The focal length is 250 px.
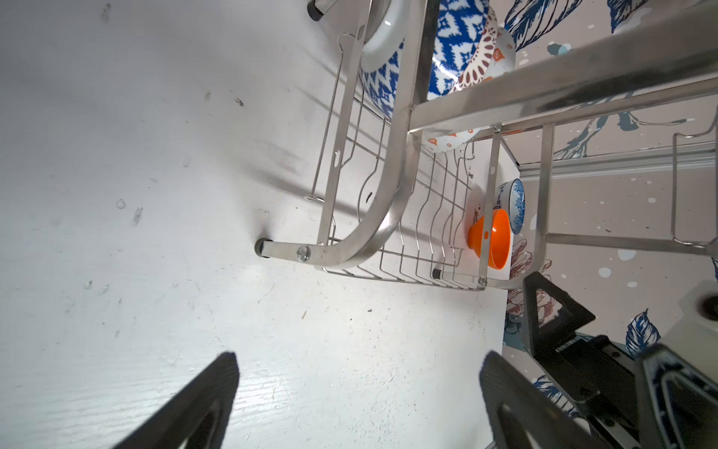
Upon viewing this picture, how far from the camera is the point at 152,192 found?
17.2 centimetres

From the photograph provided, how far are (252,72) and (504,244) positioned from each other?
21.06 inches

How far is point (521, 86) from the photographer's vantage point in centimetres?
8.8

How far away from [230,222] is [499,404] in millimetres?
203

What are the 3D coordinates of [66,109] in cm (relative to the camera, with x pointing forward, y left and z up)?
(14.5, 16.8, 5.9)

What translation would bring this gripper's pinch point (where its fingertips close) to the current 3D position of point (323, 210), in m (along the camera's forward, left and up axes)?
(0.079, 0.023, 0.056)

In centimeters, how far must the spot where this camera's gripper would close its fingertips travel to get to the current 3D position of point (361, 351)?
24.4

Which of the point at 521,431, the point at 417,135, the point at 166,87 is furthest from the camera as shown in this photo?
the point at 166,87

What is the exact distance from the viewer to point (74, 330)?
14.9cm

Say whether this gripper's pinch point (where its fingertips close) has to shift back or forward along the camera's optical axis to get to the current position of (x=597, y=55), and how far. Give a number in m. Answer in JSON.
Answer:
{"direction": "back", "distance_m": 0.018}

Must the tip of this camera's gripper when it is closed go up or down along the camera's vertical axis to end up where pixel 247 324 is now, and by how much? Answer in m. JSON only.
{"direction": "down", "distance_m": 0.034}

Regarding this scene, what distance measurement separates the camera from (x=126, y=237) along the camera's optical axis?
0.164 meters

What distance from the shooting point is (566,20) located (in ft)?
1.328

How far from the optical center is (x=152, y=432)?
61 millimetres

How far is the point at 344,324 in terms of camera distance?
0.295m

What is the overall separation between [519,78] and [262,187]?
0.648 feet

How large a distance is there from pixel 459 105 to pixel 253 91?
0.184m

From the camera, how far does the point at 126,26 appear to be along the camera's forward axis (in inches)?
6.38

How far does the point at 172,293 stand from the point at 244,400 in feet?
0.357

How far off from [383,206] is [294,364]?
8.18 inches

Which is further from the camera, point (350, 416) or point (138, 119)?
point (350, 416)

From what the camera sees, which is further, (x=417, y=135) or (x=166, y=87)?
(x=166, y=87)

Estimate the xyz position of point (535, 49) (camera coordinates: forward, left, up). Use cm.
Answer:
(45.8, -32.3, 28.7)

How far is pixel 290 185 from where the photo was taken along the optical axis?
24.3cm

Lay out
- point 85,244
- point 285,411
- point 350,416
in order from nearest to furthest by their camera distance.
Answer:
point 85,244 < point 285,411 < point 350,416

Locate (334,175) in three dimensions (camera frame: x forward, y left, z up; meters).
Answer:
(0.178, 0.016, 0.028)

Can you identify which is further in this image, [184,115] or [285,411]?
[285,411]
